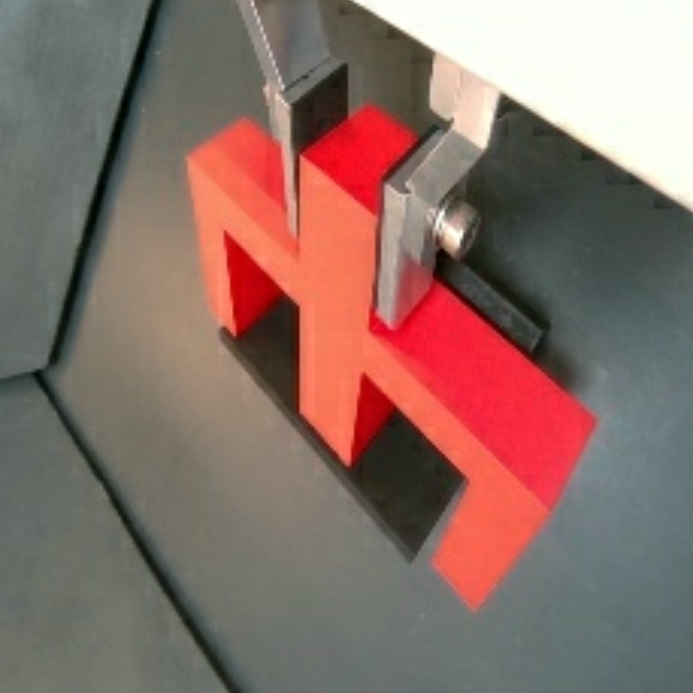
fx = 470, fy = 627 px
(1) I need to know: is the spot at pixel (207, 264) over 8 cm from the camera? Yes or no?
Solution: Yes
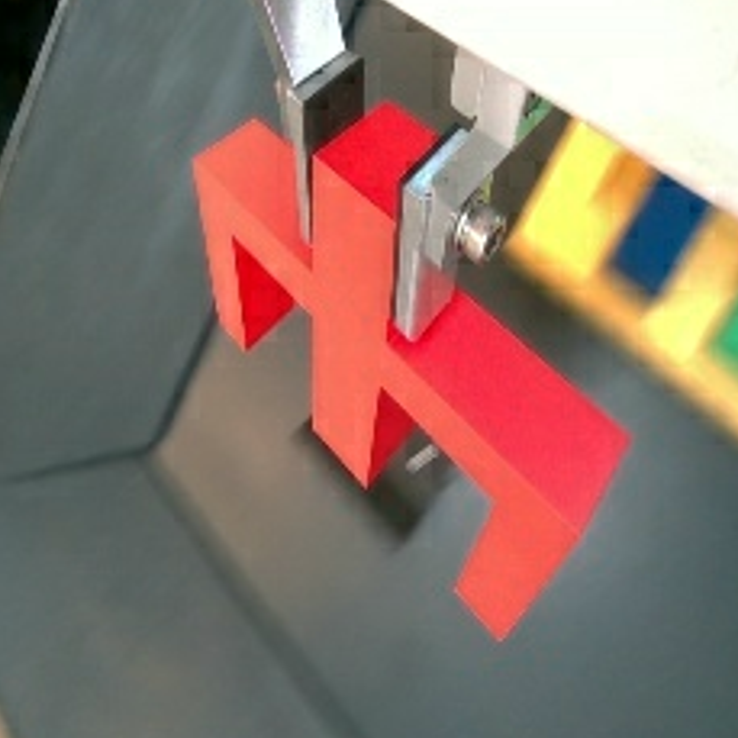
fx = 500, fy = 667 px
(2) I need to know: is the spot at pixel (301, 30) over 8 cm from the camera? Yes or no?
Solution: Yes
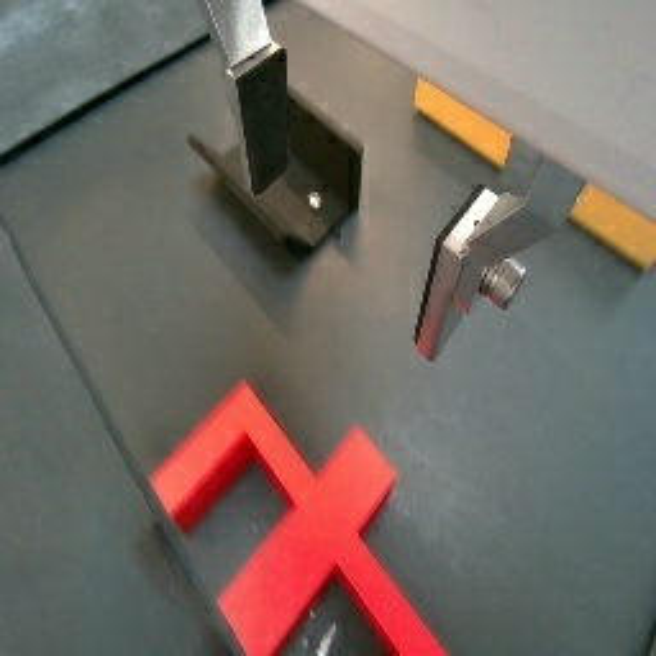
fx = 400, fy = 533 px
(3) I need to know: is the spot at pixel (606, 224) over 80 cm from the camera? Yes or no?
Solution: No
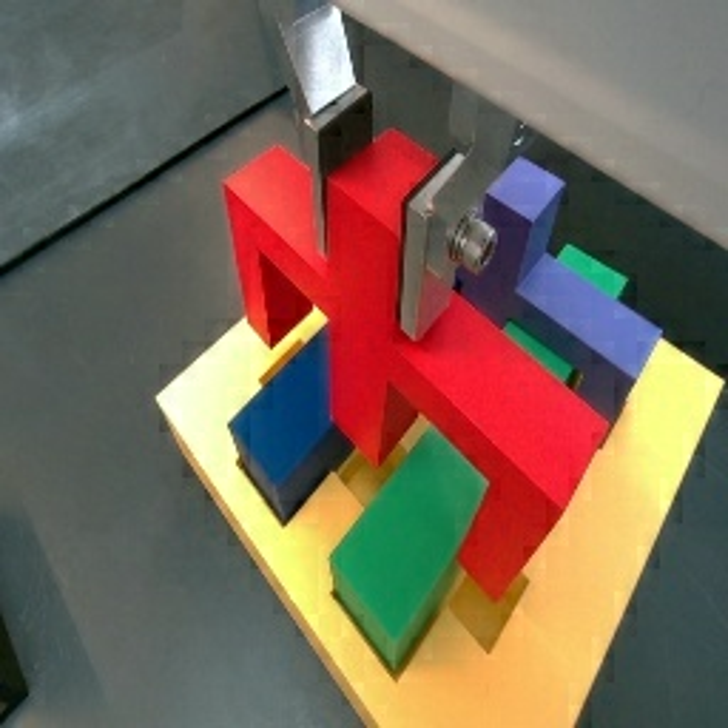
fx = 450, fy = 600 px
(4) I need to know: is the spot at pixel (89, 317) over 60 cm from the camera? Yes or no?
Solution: No
